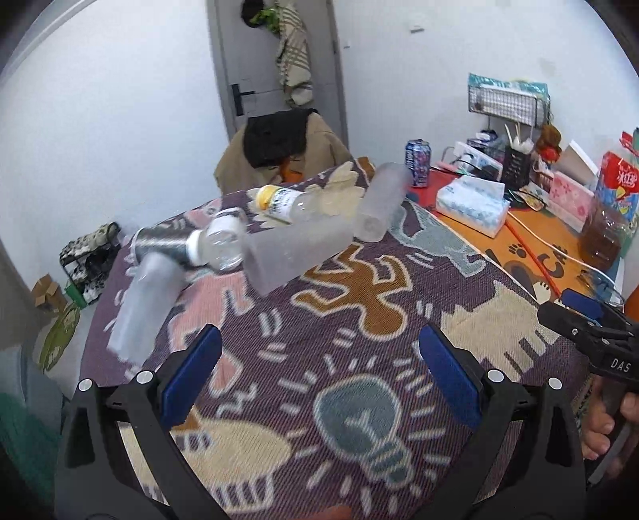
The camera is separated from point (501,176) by 54.9 cm.
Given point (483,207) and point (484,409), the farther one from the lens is point (483,207).
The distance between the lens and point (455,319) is 25.8 cm.
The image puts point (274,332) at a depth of 28.1 cm.
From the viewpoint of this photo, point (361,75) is 127.9 cm away.
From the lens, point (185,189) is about 152.6 cm away.
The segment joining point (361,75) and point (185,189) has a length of 144.1 cm.
